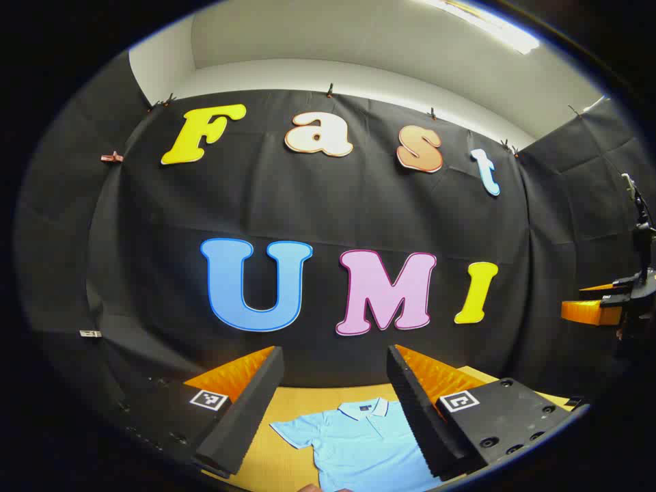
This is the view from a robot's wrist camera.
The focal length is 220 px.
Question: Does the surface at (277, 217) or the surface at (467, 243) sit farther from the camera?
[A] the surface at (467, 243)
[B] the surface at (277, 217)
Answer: A

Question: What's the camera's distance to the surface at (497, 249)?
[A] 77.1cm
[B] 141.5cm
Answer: A

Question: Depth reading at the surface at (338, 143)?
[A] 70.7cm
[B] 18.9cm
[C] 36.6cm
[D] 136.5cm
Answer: A

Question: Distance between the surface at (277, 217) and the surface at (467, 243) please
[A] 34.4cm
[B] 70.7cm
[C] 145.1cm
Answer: B

